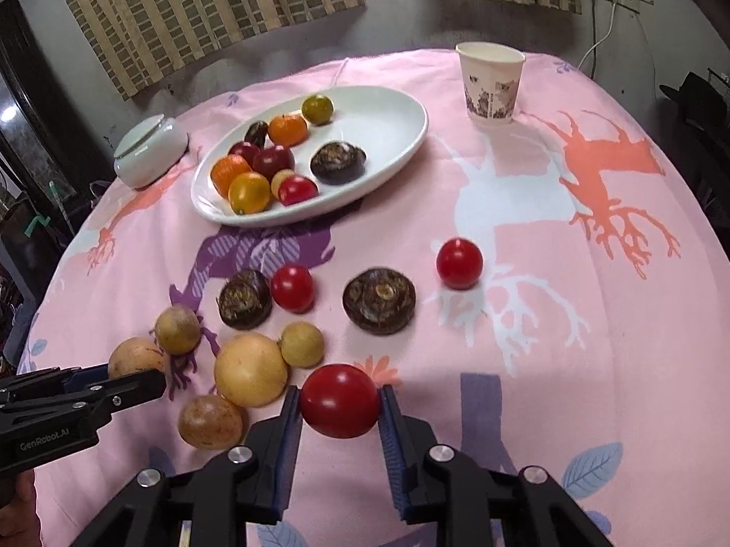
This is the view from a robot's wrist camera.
Suppose the paper cup stays put and the red tomato @ (340, 400) is blown away from it. Would the red tomato @ (340, 400) drift to the right in the photo? Format: JSON -> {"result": "no"}
In a frame centered on the paper cup with image x pointing right, is the x coordinate of the red tomato @ (340, 400) positive or negative? Format: JSON -> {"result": "negative"}
If the arm drove the camera straight at either of the red tomato @ (340, 400) or the paper cup at the same speed, which would leave more time to stop before impact? Format: JSON -> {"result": "the paper cup"}
In a Cartesian frame with y pointing up over the image, would subtracting the y of the red tomato @ (340, 400) from the y of the paper cup give a negative or positive number? Format: JSON -> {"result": "positive"}
Would the paper cup lead if the red tomato @ (340, 400) and the paper cup got reeled in toward the camera together? Format: JSON -> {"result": "no"}
